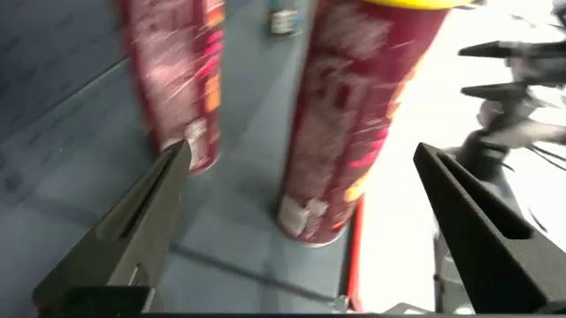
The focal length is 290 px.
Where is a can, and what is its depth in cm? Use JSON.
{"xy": [173, 26], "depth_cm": 19.6}
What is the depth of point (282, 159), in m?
0.322
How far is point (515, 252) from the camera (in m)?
0.073
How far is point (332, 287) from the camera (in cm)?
23.9
